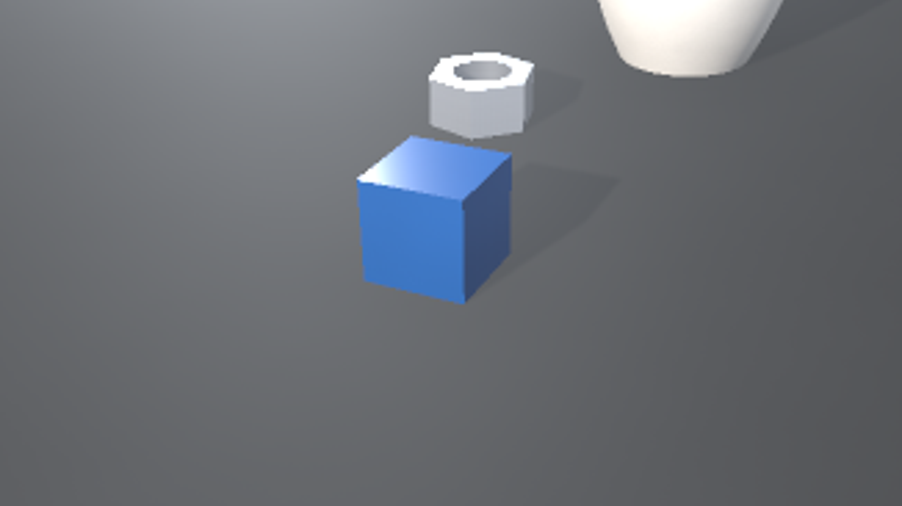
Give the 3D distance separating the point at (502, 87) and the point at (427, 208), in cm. 12.8 cm.
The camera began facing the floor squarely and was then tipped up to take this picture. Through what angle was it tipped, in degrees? 61°.
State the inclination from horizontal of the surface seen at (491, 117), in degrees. 90°.
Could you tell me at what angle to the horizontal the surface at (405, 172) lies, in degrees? 1°.
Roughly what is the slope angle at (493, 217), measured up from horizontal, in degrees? 90°.
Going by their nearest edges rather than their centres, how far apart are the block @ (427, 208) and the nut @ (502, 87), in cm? 8.0 cm.
